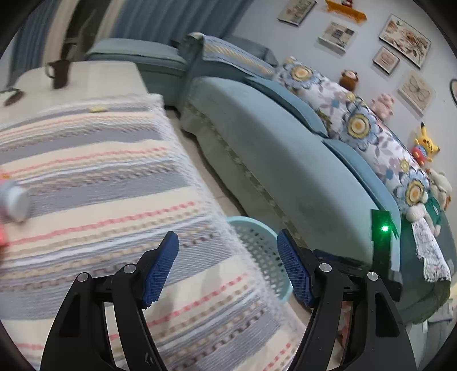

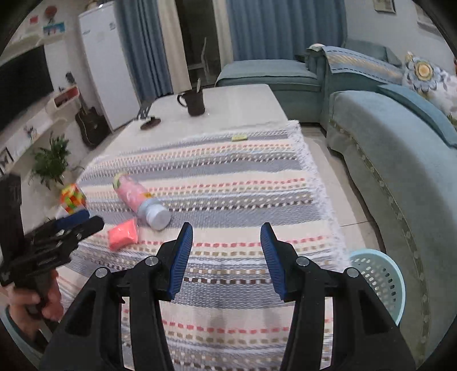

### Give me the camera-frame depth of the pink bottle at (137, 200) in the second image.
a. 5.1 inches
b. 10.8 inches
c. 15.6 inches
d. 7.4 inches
b.

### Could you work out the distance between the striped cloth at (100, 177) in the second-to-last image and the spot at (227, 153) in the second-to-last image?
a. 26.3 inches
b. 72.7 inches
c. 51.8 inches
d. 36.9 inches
a.

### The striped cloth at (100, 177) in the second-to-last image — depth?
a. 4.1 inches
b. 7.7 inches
b.

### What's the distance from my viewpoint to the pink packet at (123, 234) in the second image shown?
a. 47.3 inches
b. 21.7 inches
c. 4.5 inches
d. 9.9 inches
d.

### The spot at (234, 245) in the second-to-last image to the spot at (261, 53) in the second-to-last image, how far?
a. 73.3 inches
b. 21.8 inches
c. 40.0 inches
a.

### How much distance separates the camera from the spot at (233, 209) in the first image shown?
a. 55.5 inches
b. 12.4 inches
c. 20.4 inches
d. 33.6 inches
d.

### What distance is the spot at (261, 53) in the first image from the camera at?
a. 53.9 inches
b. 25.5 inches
a.

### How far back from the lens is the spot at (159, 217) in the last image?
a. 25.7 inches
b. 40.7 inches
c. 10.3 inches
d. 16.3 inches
c.

